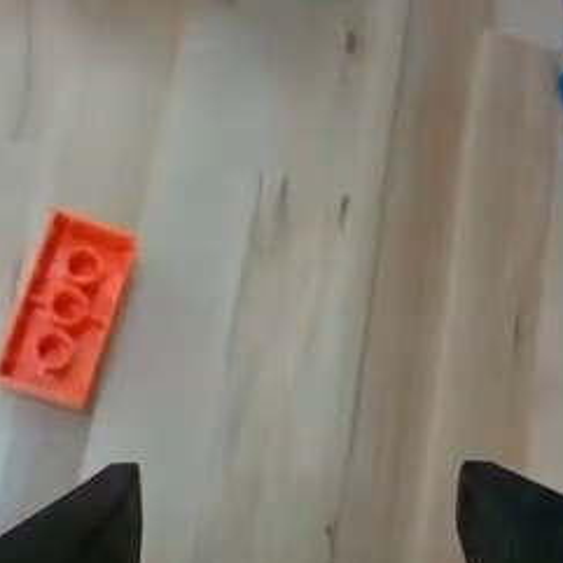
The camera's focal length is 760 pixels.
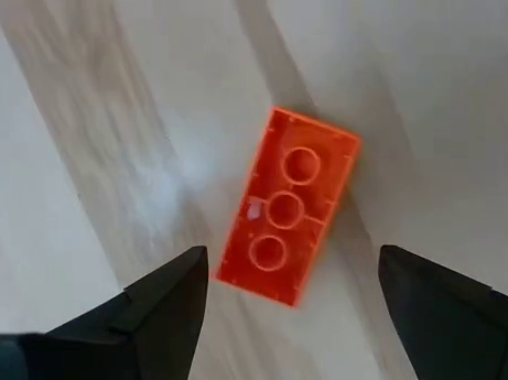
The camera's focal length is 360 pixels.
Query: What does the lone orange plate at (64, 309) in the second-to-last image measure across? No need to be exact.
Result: Something like 3 cm.
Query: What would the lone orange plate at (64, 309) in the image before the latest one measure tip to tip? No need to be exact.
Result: close to 7 cm
